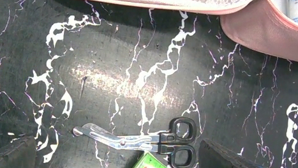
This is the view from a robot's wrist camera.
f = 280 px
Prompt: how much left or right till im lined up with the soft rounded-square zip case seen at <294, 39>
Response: 19.0cm to the right

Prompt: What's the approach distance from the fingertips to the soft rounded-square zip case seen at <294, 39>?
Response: 16.5cm

